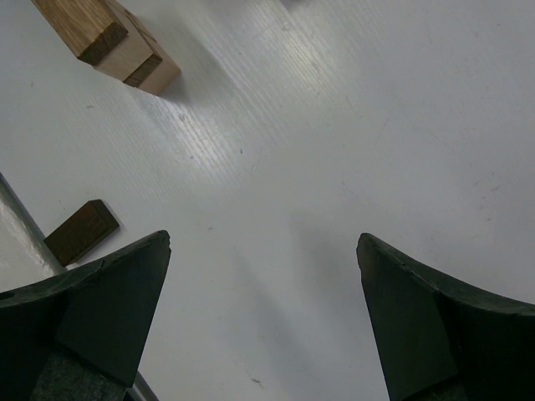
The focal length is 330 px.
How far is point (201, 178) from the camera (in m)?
0.27
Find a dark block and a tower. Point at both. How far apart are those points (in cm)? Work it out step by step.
Dark block: at (80, 231), depth ≈ 27.5 cm
Tower: at (126, 50), depth ≈ 19.9 cm
Gap across the image ≈ 13.9 cm
Depth gap = 27.5 − 19.9 = 7.6 cm
Straight-line distance = √(gap across the image² + depth gap²) = √(13.9² + 7.6²) = 15.8 cm
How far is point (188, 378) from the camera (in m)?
0.29
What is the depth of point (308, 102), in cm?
24.9
